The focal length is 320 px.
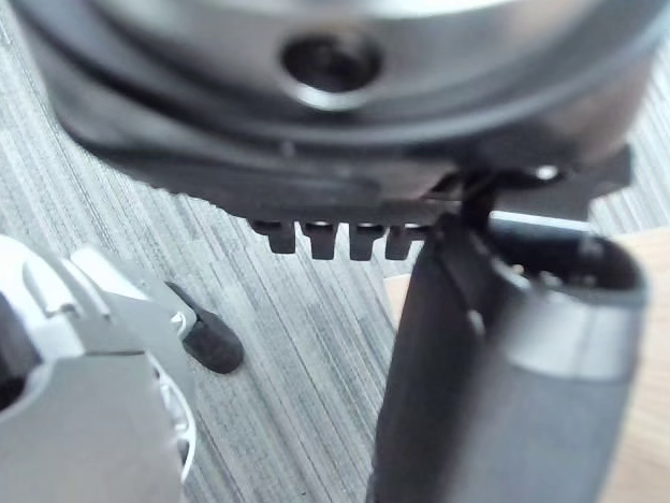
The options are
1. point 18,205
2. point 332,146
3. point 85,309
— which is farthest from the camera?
point 18,205

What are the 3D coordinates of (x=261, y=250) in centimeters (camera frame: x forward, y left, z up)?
(57.4, 13.1, 0.0)

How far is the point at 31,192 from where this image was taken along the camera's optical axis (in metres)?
0.488

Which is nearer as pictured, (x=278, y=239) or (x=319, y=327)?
(x=278, y=239)

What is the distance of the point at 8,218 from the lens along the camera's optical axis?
0.476m

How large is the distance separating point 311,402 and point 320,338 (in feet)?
0.383

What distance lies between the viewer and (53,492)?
2.36 inches

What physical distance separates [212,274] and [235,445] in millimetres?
290

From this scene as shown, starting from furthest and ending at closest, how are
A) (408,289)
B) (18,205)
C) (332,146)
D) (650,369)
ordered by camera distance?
(18,205), (650,369), (408,289), (332,146)

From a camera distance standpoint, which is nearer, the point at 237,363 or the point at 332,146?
the point at 332,146

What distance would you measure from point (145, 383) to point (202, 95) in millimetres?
88

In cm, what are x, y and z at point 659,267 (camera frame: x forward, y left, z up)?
(22.0, -23.4, -1.1)

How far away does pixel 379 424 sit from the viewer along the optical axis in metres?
0.079

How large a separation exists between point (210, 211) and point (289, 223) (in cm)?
49.5

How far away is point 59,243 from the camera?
493 millimetres

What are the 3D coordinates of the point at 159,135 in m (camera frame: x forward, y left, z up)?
(0.048, 0.025, 0.017)

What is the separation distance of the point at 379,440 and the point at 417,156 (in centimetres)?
6.8

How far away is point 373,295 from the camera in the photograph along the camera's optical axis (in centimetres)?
63.1

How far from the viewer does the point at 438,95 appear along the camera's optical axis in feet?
0.143

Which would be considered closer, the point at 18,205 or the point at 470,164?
the point at 470,164

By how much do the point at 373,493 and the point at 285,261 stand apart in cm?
51.8

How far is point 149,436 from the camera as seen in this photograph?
3.72 inches

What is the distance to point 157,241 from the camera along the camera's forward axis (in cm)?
52.7
